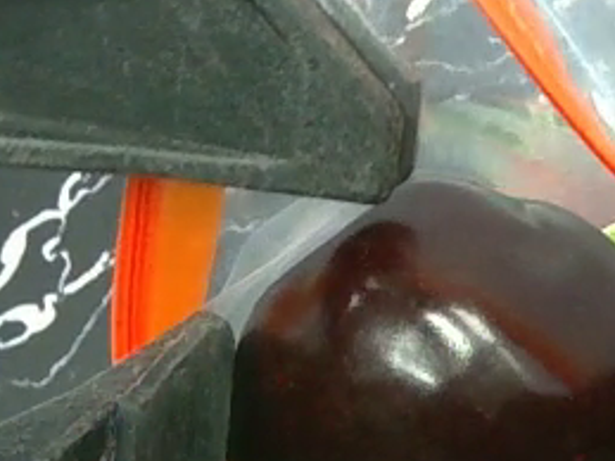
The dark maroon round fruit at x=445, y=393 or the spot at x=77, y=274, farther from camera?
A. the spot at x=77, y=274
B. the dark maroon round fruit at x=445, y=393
A
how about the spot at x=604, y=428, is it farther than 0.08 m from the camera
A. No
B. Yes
B
